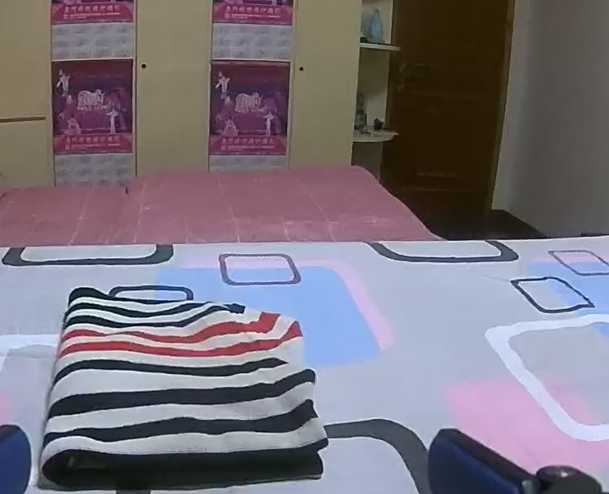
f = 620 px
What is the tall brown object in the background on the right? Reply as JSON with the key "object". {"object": "door"}
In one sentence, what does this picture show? A folded striped piece of cloth or clothing lies on a patterned surface in a room, with gripper parts at the bottom edge of the view.
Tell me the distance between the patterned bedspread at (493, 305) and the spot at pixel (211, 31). 2.30 m
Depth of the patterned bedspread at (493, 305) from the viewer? 0.77 m
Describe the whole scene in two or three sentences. A folded black and white striped cloth item with two red stripes lies on a light grey cover printed with rounded squares in blue, pink, black and white. Behind it is a surface with a pink cover, in front of cream cabinets with pink posters on them. A few shelves, a brown door and a plain wall are at the right of the background.
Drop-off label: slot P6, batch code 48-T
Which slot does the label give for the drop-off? Slot P6
